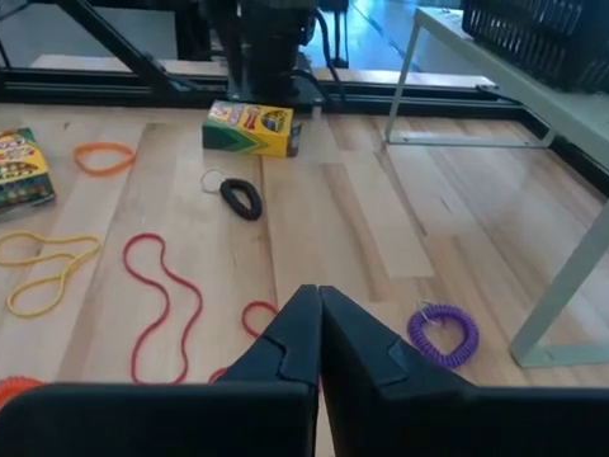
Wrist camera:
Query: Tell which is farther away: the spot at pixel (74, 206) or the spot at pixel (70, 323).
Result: spot at pixel (74, 206)
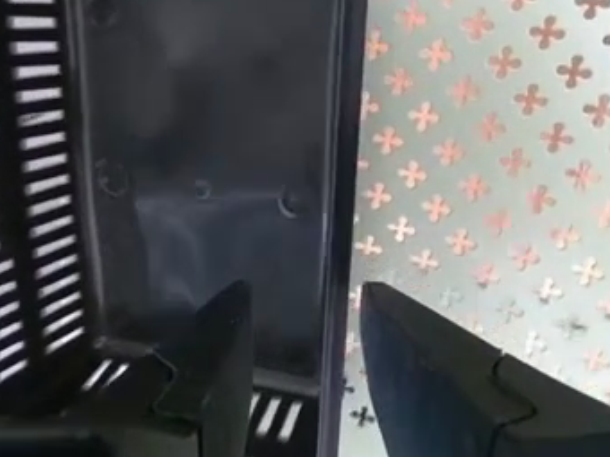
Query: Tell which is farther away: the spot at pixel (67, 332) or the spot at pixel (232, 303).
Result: spot at pixel (67, 332)
